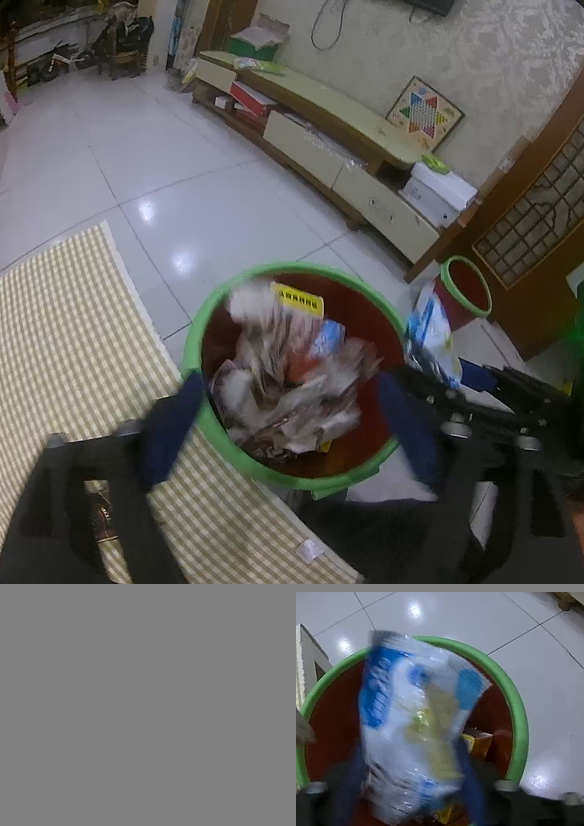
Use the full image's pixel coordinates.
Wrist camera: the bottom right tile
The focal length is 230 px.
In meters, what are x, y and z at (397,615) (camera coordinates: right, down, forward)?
(-0.186, -0.421, 0.959)

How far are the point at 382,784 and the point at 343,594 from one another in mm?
1328

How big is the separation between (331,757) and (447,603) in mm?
889

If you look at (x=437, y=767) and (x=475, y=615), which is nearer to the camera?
(x=437, y=767)

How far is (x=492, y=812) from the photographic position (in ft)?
0.250

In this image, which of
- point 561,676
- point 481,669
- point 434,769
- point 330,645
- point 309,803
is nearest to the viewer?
point 309,803

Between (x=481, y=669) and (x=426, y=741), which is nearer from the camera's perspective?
(x=426, y=741)

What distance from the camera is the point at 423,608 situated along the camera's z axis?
3.139ft

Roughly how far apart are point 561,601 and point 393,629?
2.516 feet

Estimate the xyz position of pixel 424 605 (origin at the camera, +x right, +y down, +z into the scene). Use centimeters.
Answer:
(-6.2, -47.1, 96.5)

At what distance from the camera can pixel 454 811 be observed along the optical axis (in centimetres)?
29.1

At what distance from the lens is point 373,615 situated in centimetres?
98.2

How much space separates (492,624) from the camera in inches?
34.20

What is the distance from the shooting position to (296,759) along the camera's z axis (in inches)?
8.14

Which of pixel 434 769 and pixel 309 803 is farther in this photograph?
pixel 434 769

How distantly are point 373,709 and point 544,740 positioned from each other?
667mm

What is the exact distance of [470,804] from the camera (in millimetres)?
83

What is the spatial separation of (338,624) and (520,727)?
3.530ft

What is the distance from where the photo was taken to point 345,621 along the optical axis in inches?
39.42

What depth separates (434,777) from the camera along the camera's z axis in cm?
9.7

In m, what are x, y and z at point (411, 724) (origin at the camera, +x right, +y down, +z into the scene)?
(-0.012, 0.007, 0.100)

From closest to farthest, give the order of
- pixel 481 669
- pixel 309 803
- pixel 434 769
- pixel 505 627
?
pixel 309 803 < pixel 434 769 < pixel 481 669 < pixel 505 627
